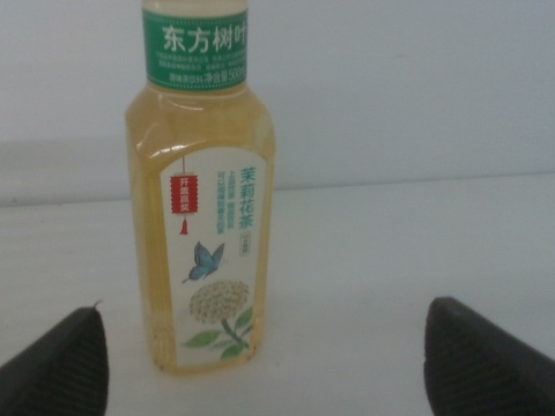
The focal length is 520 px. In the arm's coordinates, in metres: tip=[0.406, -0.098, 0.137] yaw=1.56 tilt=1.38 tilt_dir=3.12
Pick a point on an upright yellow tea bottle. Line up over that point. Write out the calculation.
Upright yellow tea bottle: pixel (199, 197)
Where the gripper would land: below the picture
Error right in the picture ≈ -0.022 m
Error up in the picture ≈ 0.097 m
Picture right, in the arm's axes = (cos(yaw), sin(yaw)) = (cos(1.56), sin(1.56)) = (0.011, 1.000)
Picture up, in the arm's axes = (-sin(yaw), cos(yaw)) = (-1.000, 0.011)
Move = error right × picture right + error up × picture up = -0.022 × (0.011, 1.000) + 0.097 × (-1.000, 0.011) = (-0.097, -0.021) m
Goal = tip + move = (0.406, -0.098) + (-0.097, -0.021) = (0.309, -0.119) m
Length of the move = √((-0.097)² + (-0.021)²) = 0.099 m
Lined up before moving (within 0.02 m)? 0.099 ≥ 0.02, so no
